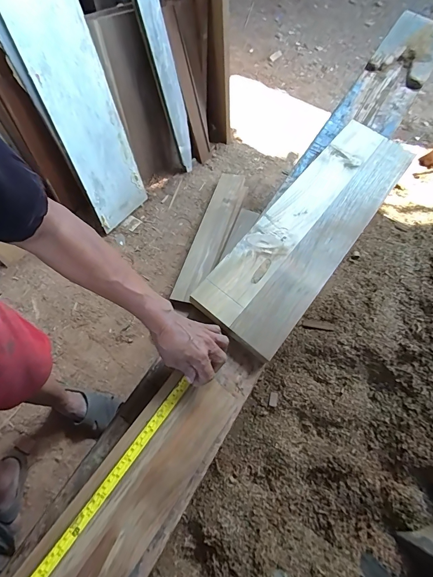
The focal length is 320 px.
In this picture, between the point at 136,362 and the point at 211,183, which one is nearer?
the point at 136,362

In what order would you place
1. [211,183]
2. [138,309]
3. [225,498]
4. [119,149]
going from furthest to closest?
[211,183] > [119,149] > [225,498] > [138,309]

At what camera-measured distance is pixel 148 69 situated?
3.988ft

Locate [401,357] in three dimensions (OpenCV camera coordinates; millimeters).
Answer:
(517, 187, 979)

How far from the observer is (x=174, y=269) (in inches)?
56.41

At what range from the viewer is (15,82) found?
3.095 ft

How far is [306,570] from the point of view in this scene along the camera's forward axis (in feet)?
2.652

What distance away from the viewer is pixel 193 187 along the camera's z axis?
162.6 cm

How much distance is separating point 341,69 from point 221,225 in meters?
1.605

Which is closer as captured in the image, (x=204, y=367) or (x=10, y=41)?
(x=204, y=367)

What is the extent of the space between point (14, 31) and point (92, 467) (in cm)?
113.3

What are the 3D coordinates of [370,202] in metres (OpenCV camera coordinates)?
(0.352, -0.206, 0.761)

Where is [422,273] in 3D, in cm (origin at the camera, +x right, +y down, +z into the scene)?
(62.5, -5.5, 104.1)

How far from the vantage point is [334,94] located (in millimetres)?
2082

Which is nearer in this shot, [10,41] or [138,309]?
[138,309]

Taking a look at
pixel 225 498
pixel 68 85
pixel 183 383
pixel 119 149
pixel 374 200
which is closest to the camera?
pixel 183 383

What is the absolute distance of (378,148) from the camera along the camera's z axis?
842mm

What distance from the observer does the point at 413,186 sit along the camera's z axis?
4.937ft

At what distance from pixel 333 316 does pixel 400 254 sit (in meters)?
0.320

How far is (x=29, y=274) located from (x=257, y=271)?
1.068m

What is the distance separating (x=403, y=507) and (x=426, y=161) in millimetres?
1631

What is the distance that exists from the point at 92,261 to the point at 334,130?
31.25 inches

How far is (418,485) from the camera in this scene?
0.856 m
